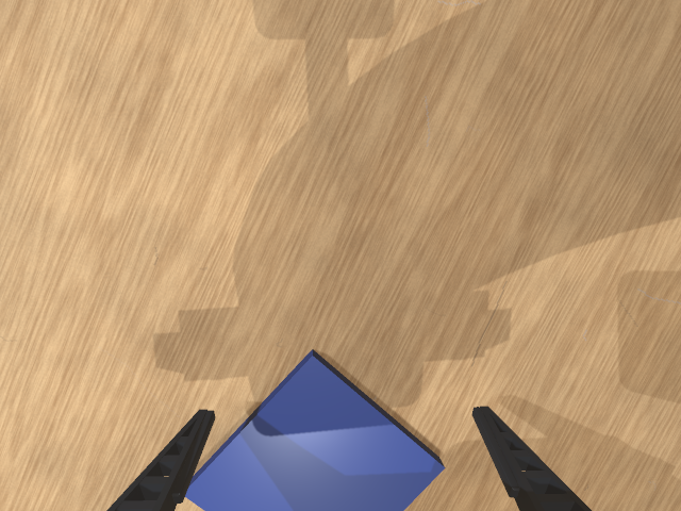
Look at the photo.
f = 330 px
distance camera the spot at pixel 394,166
About 128 mm

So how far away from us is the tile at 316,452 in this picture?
About 133 mm

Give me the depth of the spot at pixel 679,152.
About 138 mm

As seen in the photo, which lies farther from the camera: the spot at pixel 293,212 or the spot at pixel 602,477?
The spot at pixel 602,477

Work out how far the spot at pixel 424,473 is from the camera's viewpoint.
About 138 mm

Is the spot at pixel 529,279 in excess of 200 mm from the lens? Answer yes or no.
No

